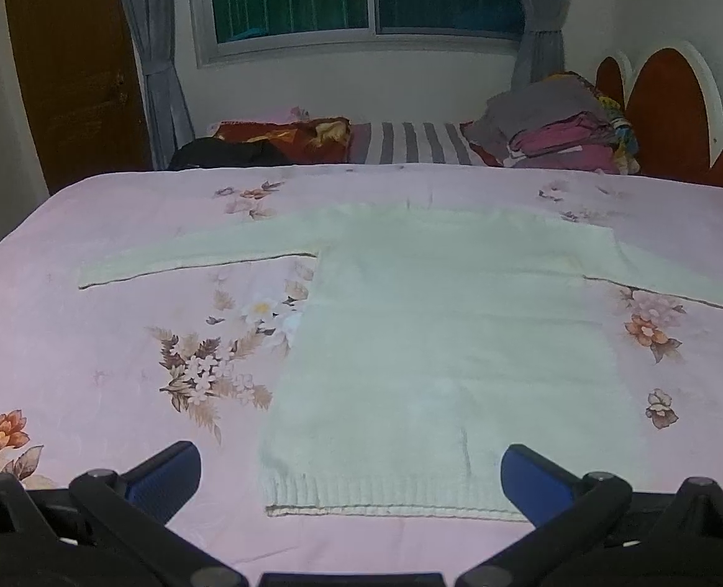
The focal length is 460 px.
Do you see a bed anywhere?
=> yes
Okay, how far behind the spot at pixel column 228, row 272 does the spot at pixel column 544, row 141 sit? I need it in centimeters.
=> 96.2 cm
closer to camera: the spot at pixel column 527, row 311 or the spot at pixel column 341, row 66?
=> the spot at pixel column 527, row 311
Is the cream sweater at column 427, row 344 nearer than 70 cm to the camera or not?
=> yes
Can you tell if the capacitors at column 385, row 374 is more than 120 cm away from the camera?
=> not in the image
